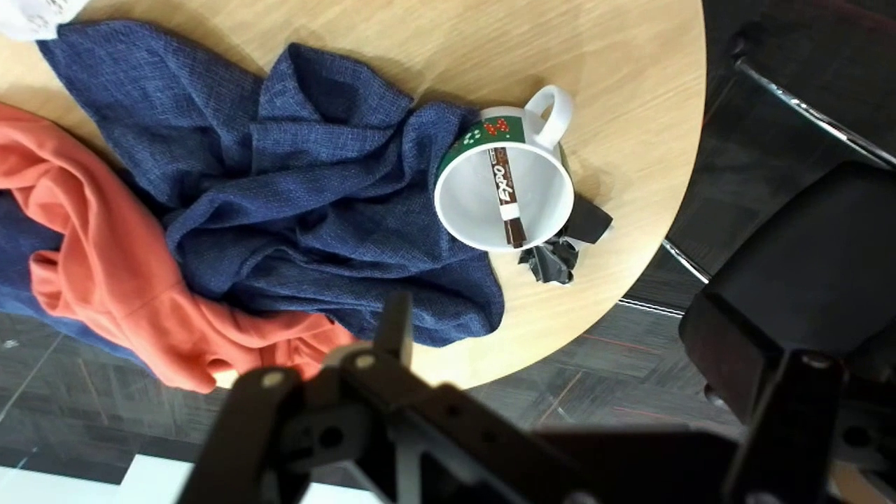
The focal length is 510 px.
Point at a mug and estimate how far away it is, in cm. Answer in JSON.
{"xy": [512, 128], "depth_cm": 41.5}
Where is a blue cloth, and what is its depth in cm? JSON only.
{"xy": [281, 162], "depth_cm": 49.2}
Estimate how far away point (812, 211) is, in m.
0.852
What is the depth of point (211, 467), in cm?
8.4
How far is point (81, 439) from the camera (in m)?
2.586
